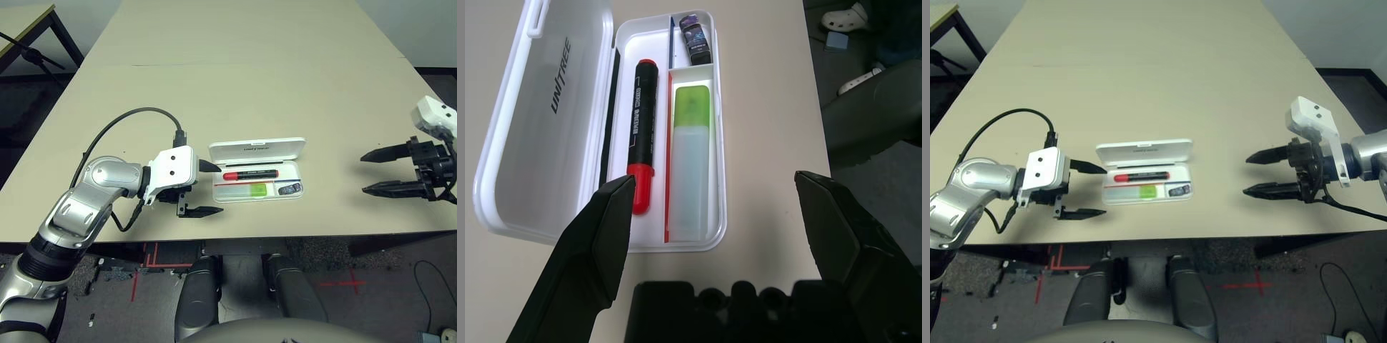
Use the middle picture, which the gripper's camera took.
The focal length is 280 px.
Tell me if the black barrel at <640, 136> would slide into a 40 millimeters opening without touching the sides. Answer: yes
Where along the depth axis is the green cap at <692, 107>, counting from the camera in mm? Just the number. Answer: 215
